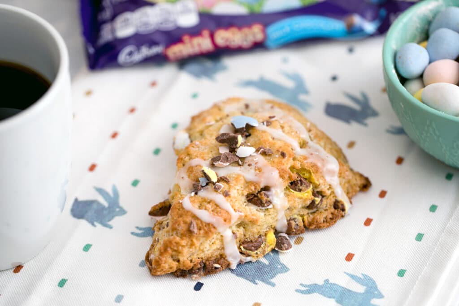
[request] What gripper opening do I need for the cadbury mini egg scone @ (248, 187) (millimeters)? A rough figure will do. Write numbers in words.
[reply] Seventy-seven millimetres
